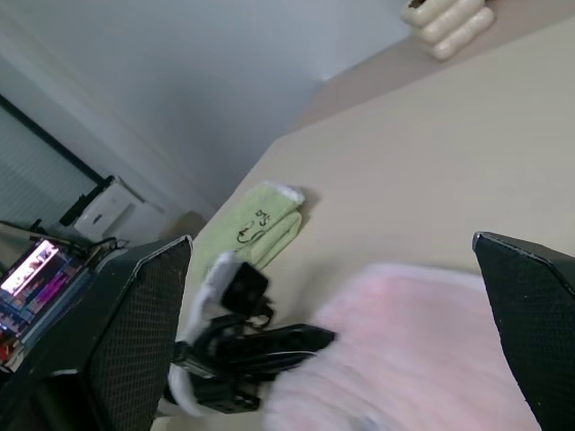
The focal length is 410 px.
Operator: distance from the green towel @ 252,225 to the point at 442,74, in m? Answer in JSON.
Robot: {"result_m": 0.31}
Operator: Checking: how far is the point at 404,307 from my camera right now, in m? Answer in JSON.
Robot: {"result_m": 0.26}
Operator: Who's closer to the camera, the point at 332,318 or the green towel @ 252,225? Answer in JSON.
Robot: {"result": "point at 332,318"}
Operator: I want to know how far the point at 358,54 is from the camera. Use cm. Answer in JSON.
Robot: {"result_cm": 82}
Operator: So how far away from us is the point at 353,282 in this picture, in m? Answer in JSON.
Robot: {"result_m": 0.34}
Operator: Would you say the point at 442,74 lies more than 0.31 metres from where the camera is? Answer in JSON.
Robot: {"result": true}
